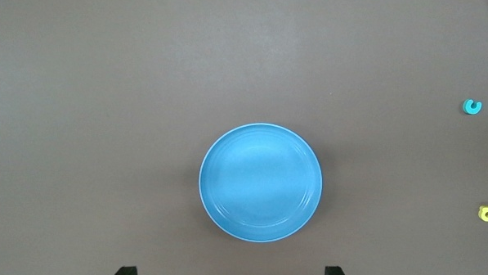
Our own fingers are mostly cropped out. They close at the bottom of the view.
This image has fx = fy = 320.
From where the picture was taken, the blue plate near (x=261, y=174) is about 526 mm away.
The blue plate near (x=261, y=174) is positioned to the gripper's right.
